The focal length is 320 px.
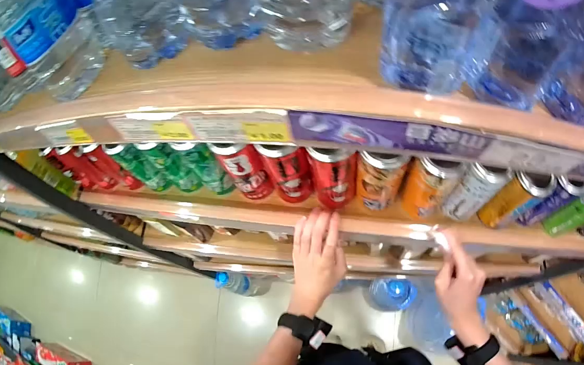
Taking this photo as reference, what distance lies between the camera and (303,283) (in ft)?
1.436

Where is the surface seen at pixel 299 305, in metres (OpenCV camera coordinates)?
(0.006, 0.175, 0.439)

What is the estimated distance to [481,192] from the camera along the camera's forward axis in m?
0.315

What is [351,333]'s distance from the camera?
4.127 ft

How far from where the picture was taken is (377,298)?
1083 millimetres

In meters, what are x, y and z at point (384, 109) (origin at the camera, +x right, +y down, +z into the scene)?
(0.049, -0.041, 0.169)

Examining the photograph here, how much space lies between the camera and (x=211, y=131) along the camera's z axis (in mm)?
213

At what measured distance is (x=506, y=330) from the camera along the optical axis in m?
0.995

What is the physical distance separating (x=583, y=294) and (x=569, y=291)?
66 mm

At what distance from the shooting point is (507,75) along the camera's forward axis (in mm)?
174

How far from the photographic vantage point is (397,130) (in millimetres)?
181

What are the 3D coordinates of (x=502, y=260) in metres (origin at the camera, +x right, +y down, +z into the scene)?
(0.458, 0.169, 0.586)

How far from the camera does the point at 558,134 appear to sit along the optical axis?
0.153 metres
